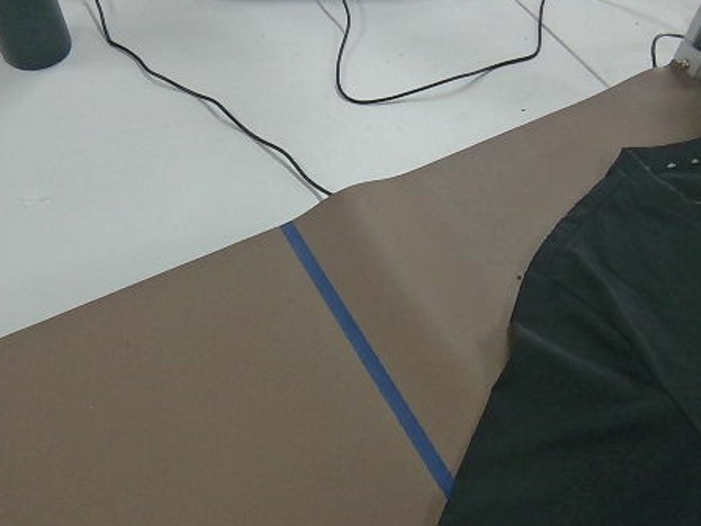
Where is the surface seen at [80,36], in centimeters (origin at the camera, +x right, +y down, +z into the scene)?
(-28.9, -24.2, 78.1)

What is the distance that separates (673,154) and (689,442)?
0.235m

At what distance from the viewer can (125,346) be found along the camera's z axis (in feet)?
1.507

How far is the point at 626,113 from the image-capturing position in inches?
23.11

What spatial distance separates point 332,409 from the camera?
43.9 cm

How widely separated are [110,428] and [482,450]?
0.719 feet

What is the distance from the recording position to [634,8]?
834 mm

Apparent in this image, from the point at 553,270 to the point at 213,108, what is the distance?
15.51 inches

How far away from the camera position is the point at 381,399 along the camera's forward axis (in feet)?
1.455

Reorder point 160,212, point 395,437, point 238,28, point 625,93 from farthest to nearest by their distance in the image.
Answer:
point 238,28 → point 160,212 → point 625,93 → point 395,437

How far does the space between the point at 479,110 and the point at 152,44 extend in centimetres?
35.3

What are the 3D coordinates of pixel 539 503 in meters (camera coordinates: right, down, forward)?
(0.106, 0.135, 0.409)

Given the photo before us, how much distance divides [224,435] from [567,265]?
0.824 feet

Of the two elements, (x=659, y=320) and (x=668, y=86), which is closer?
(x=659, y=320)

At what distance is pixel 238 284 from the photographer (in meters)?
0.487

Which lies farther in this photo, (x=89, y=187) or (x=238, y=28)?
(x=238, y=28)

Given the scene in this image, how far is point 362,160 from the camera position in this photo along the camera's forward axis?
69.2cm

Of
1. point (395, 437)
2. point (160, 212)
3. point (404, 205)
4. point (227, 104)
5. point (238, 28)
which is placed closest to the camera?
point (395, 437)

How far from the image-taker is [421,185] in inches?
21.18

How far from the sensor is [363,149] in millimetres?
702

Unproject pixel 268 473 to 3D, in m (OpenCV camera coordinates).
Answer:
(-0.047, 0.120, 0.417)

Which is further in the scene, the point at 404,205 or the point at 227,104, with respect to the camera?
the point at 227,104

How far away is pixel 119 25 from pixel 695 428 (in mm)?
683
